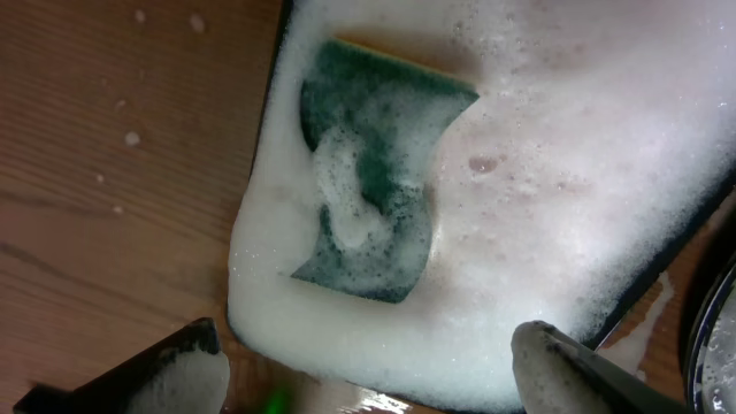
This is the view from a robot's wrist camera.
Estimate the distance from the camera to the foamy sponge at (382, 104).
=> Depth: 0.153m.
Could you work out how far sideways the hand needs to shift to line up with the foamy sponge at (382, 104)?
=> Maybe 0.006m to the right.
vertical gripper-frame offset to the foamy sponge at (382, 104)?
=> Looks like 0.043m up.
